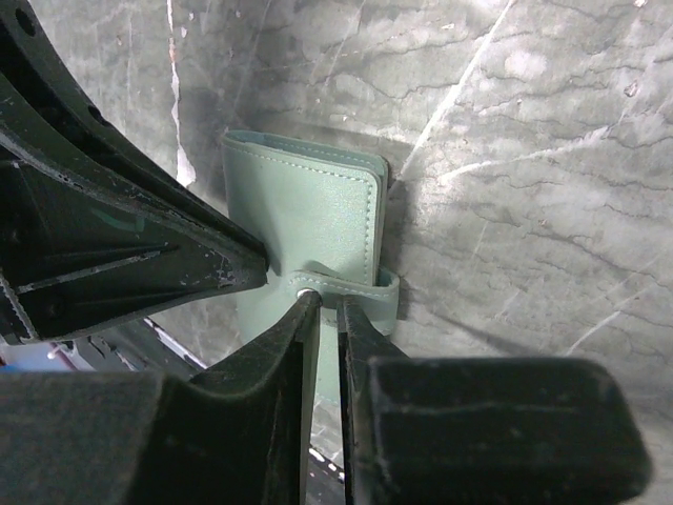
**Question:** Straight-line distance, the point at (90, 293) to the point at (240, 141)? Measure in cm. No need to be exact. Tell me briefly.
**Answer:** They're about 8 centimetres apart.

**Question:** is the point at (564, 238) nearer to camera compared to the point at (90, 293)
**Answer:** Yep.

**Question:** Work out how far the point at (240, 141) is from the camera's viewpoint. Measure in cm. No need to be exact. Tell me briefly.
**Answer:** Its depth is about 16 centimetres.

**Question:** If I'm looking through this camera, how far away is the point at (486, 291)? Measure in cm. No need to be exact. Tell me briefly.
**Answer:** It's 14 centimetres away.

